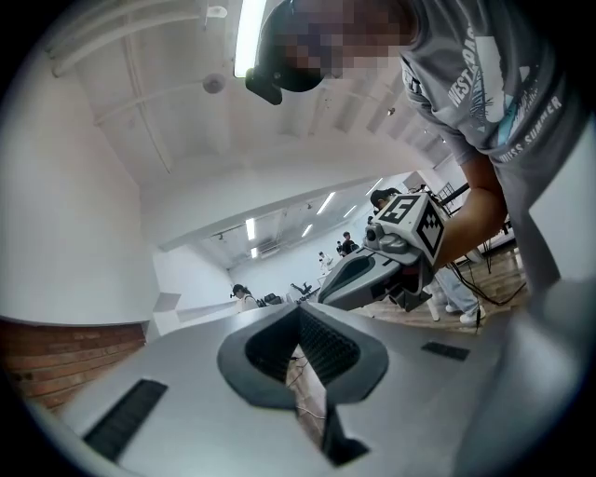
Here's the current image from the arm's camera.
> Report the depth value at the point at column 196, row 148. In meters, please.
Around 1.540 meters
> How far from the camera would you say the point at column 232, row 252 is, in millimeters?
Around 4396 millimeters
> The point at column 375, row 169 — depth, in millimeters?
Around 2663 millimeters
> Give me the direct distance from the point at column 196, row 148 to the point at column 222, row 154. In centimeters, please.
Around 37.6 centimeters
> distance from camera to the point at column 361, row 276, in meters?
Around 0.168 meters
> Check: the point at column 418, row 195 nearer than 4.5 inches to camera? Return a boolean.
False
